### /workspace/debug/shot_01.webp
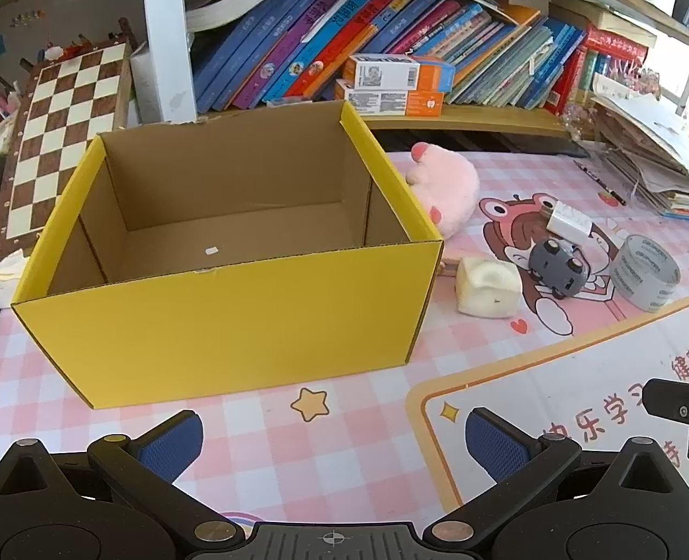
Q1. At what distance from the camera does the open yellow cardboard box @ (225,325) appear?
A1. About 21.5 cm.

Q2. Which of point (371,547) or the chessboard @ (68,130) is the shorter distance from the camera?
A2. Point (371,547).

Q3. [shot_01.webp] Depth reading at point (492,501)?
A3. About 6.5 cm.

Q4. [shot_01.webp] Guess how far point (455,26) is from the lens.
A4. About 49.5 cm.

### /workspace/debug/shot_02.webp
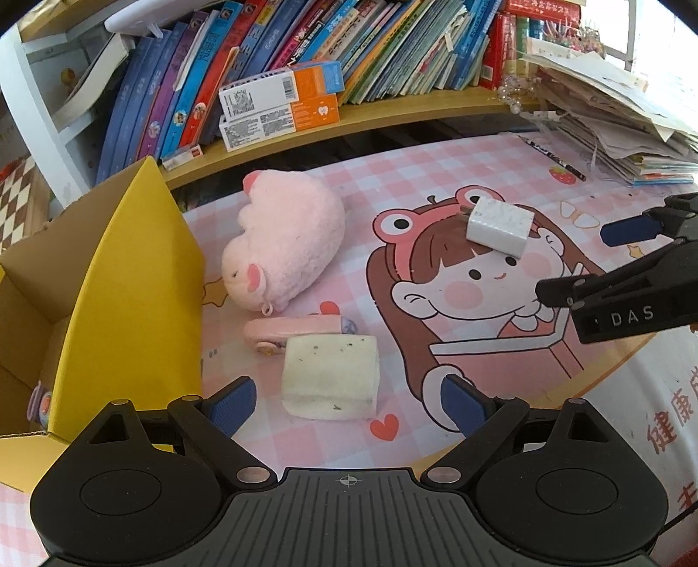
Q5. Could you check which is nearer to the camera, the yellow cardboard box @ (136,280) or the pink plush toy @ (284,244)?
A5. The yellow cardboard box.

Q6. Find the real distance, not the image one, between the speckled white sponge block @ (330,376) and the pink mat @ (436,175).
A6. About 26.4 cm.

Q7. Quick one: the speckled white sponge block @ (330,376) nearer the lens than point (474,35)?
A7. Yes.

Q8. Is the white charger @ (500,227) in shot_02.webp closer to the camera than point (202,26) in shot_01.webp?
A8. Yes.

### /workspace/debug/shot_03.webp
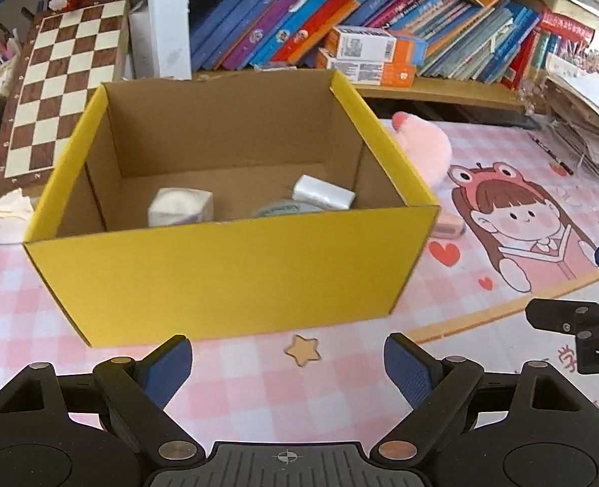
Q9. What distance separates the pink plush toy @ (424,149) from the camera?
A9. About 36.7 cm.

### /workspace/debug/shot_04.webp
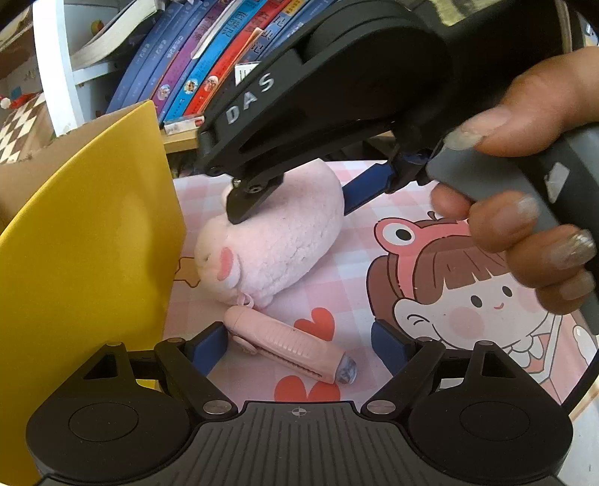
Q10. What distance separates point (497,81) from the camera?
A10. About 6.4 cm.

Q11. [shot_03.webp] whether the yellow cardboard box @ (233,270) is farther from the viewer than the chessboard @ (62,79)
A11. No.

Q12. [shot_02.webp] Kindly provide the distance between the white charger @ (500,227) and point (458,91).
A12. About 32.8 cm.

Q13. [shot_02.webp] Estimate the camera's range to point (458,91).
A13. About 41.3 cm.

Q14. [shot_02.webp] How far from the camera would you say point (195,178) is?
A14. About 35.0 cm.

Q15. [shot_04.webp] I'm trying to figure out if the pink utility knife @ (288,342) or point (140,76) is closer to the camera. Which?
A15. The pink utility knife @ (288,342).

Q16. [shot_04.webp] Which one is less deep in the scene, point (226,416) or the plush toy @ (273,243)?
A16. Point (226,416).

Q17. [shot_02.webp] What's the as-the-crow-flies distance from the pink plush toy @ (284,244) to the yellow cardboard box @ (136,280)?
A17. About 9.7 cm.

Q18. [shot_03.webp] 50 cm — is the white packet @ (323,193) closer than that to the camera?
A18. Yes.

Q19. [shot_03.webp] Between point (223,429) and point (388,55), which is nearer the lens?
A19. Point (223,429).

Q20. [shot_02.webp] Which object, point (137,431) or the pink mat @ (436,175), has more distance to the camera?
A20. The pink mat @ (436,175).

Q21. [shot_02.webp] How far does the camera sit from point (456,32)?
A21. About 34.1 cm.

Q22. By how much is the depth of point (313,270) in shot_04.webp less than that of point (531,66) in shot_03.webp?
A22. 40.1 cm.

